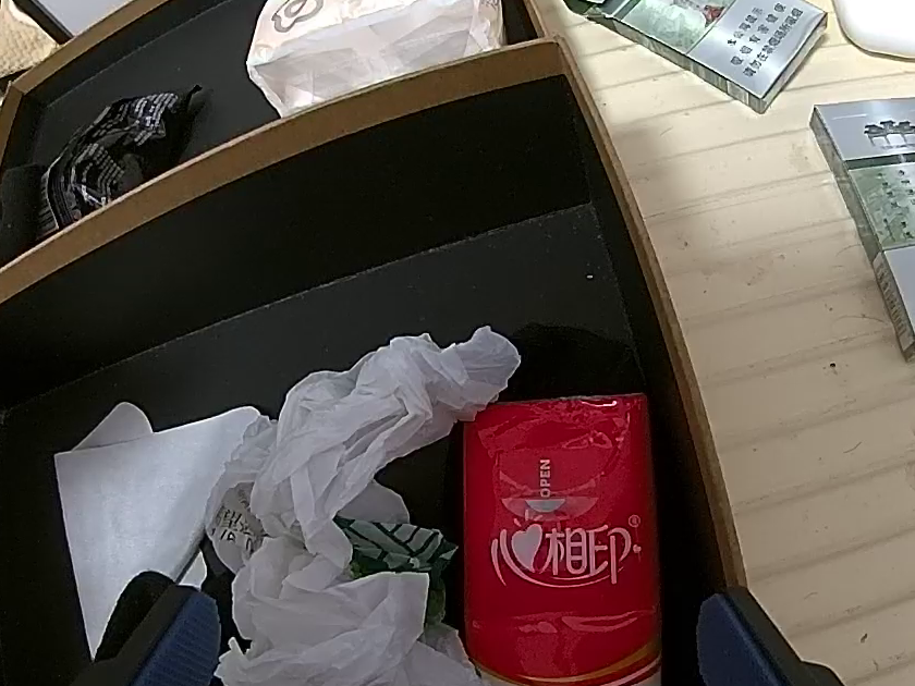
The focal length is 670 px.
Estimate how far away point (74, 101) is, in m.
0.329
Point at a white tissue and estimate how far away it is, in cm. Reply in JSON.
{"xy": [349, 663], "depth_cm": 11.9}
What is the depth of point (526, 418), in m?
0.165
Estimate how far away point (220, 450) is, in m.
0.224
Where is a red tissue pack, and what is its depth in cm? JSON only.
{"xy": [561, 565], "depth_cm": 15.4}
